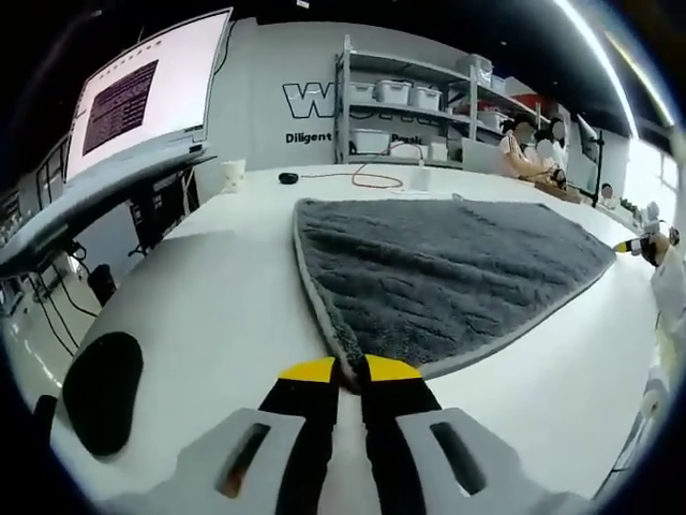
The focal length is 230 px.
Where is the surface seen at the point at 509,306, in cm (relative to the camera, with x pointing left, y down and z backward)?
(-13.5, 4.1, -15.3)

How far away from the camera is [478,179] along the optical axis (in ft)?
2.753

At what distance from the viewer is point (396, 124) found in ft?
8.086

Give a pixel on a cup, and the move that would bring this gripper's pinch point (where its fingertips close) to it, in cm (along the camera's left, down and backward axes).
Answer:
(233, 173), offset (29.5, -26.8, -38.1)

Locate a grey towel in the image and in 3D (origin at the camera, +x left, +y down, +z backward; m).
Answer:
(450, 268), at (-0.092, 0.010, -0.191)

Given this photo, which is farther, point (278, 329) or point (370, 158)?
point (370, 158)

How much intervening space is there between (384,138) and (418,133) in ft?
2.482

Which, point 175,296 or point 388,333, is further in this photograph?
point 175,296

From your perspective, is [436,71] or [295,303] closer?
[295,303]

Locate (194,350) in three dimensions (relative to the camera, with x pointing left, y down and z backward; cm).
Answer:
(10.4, 6.2, -11.9)

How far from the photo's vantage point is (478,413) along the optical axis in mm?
84

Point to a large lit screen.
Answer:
(145, 91)

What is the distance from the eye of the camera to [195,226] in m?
0.325

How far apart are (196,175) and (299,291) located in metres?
2.572

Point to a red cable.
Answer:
(375, 178)

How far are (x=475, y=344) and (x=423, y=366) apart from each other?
4.1 cm

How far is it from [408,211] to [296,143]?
2.416 meters

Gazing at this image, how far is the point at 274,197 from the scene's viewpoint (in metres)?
0.460

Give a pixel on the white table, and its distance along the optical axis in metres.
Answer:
(204,300), 0.164 metres

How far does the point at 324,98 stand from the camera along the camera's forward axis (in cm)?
213.5

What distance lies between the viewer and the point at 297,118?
7.160 ft

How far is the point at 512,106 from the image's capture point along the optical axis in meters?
2.090
